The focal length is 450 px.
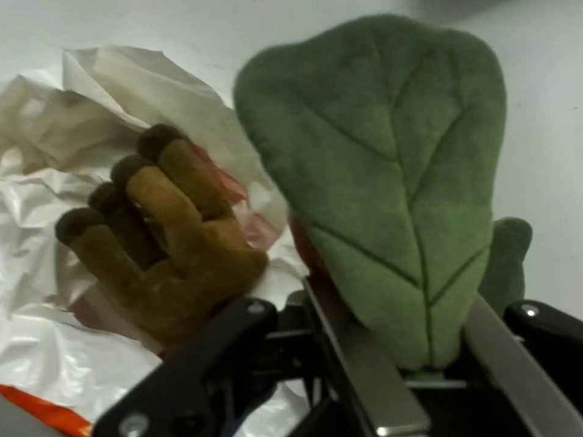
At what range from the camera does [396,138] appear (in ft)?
0.294

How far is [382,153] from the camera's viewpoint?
0.090 metres

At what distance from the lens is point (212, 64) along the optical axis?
29.9cm

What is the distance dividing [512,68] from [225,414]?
24.5cm

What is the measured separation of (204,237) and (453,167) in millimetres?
209

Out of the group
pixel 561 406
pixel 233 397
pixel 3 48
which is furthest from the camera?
pixel 3 48

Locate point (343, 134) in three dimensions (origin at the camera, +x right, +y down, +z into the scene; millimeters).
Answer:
(10, -17, 90)

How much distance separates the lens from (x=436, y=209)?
9.1 cm

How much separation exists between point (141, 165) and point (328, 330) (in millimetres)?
218

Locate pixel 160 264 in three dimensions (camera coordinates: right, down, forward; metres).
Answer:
(-0.087, 0.031, 0.293)

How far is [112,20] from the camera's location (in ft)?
1.005

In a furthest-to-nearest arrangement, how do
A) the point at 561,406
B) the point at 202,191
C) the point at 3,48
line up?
the point at 3,48
the point at 202,191
the point at 561,406

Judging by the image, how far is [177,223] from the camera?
0.900 feet

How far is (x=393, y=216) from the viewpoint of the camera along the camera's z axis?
9.0 cm

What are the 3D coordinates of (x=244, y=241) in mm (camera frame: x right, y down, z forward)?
(-32, 15, 302)

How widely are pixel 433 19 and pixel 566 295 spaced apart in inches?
7.58

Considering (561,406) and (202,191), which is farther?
(202,191)

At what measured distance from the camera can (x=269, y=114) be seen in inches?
3.56

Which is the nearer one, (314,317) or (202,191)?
(314,317)

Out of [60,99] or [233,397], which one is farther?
[60,99]

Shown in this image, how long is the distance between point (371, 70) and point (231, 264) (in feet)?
0.696

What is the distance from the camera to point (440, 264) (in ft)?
0.301

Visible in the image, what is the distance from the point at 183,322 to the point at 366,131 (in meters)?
0.236
